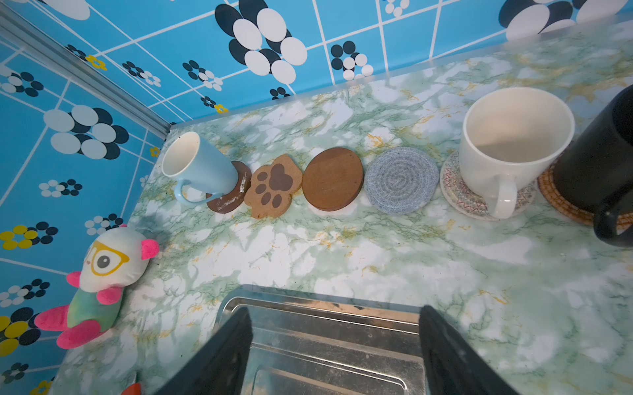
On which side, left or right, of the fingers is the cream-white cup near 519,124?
Right

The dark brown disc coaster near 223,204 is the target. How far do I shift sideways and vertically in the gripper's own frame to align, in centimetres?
Left 21.7 centimetres / down 13.2 centimetres

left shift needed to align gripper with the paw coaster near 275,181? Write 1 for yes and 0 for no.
1

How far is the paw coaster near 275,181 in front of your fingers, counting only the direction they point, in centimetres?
32.6 centimetres

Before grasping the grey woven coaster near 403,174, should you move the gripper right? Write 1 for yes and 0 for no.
1

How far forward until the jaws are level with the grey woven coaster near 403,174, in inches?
9.8 inches

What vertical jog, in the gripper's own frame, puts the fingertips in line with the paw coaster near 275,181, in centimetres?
Down 8.4 centimetres

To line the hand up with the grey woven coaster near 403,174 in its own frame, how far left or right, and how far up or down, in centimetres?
Right 11.0 centimetres / down 3.9 centimetres

